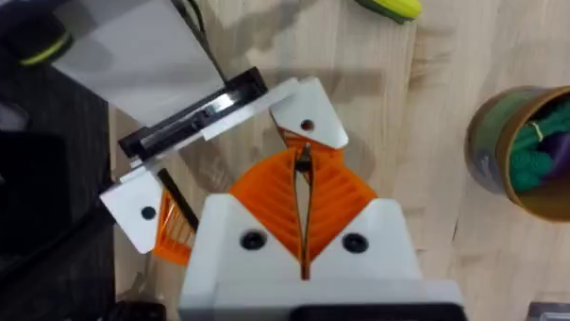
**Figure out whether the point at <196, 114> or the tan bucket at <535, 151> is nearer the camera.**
the point at <196, 114>

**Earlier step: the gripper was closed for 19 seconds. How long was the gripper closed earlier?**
The gripper was closed for 19 seconds.

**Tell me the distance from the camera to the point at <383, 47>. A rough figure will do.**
approximately 40 cm

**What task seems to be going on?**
Two grippers seem to be handling a black and white object over a wooden table, though the exact goal isn't clear.

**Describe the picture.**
A close view from above a light wooden table shows orange and white gripper fingers in front, another gripper by a black and white object at left, and a round container of green and purple items at right.

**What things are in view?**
In view are orange and white gripper fingers, a second similar gripper, a black and white object, a round container with green and purple items, and a yellow-green object on a light wooden surface.

